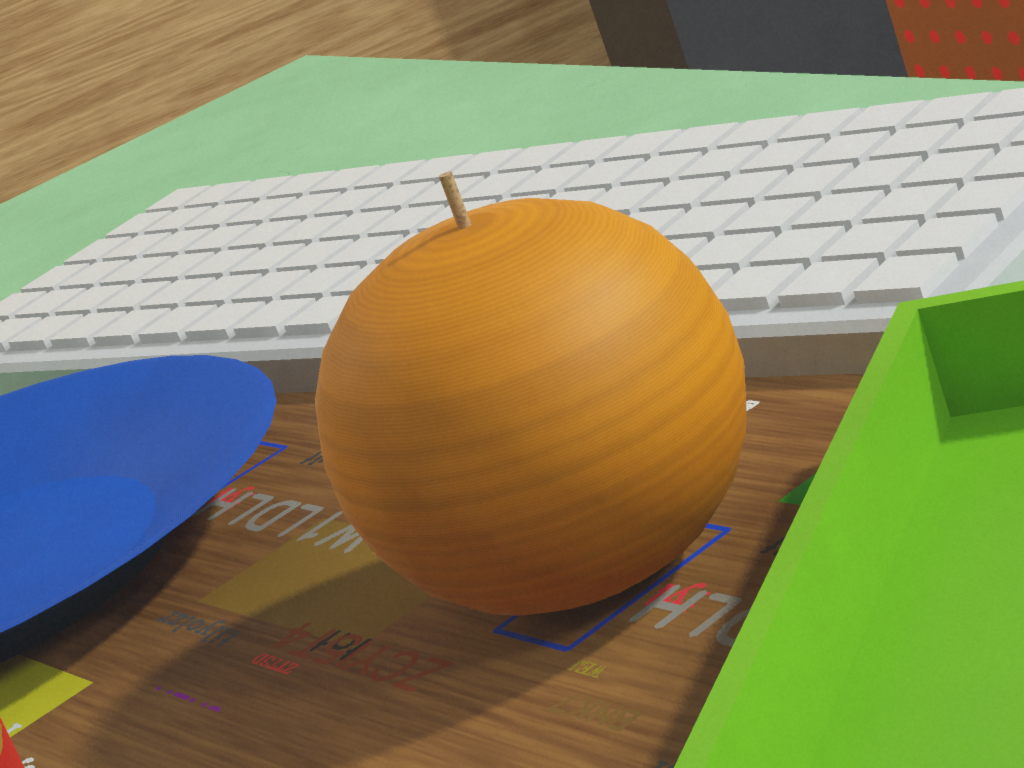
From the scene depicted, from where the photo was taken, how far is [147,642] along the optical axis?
1.609 ft

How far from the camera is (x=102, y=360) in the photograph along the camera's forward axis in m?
0.645

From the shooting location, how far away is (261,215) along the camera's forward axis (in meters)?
0.713

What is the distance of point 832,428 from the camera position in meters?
0.471

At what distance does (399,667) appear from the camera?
1.446 ft

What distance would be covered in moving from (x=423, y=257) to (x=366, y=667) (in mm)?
81

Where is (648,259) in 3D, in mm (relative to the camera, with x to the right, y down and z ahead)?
(24, -22, 414)

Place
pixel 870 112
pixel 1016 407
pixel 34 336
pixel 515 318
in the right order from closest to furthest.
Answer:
pixel 515 318
pixel 1016 407
pixel 870 112
pixel 34 336

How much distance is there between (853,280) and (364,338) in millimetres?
131

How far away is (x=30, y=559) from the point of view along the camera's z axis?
1.790 feet

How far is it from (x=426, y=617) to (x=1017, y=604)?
124mm

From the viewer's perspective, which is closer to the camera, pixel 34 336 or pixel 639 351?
pixel 639 351

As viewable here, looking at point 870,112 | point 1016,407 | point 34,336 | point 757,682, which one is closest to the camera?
point 757,682

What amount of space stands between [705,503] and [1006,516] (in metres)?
0.052

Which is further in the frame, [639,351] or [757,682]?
[639,351]

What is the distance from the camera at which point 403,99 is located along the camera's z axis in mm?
863

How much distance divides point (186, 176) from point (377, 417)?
47.9cm

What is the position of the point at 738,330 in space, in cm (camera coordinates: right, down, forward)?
(4.8, -1.1, 50.7)

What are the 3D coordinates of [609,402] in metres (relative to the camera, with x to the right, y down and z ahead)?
(0.016, 0.003, 0.399)

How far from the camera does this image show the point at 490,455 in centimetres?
39.8

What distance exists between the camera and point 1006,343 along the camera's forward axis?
439 millimetres

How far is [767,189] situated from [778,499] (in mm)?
144

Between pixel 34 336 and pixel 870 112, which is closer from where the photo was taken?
pixel 870 112
